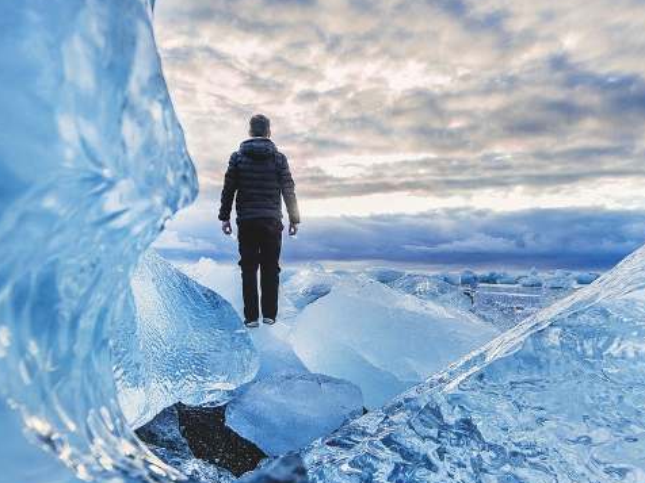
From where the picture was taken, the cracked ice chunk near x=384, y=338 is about 4.3 m away.
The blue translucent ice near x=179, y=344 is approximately 0.9 m in width.
